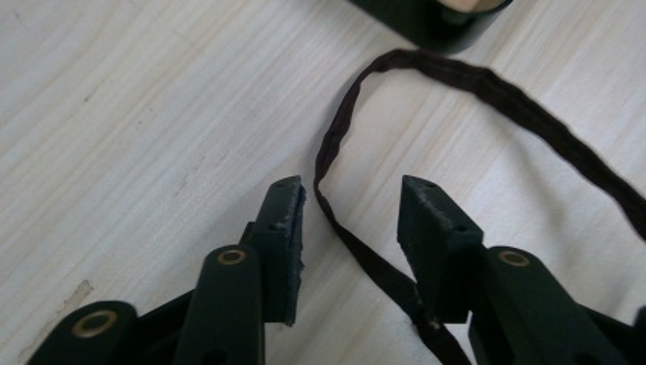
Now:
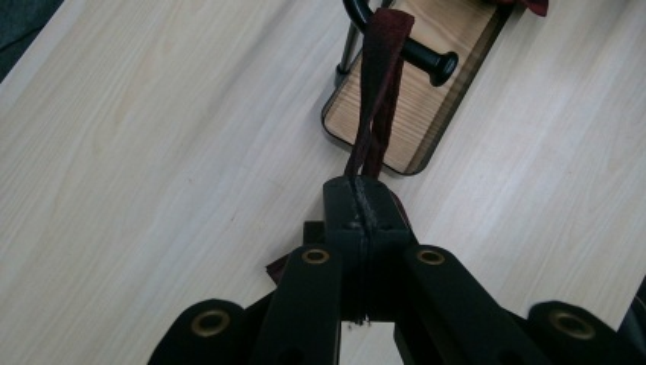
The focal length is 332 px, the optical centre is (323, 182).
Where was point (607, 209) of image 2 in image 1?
out of view
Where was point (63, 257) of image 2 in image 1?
out of view
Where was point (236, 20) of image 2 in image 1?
out of view
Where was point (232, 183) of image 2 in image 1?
[102, 29]
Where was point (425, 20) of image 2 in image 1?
out of view
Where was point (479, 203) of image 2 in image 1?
[602, 122]
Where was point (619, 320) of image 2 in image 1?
out of view
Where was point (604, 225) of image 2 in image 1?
out of view
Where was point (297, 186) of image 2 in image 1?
[230, 48]
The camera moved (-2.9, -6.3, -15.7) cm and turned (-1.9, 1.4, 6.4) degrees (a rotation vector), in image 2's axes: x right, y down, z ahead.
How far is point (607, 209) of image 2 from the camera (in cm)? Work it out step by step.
Same point in image 1: out of view, so can't triangulate
Depth by eye ≈ 30.2 cm
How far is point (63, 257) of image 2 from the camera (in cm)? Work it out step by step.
Same point in image 1: out of view, so can't triangulate
Depth by eye ≈ 29.2 cm
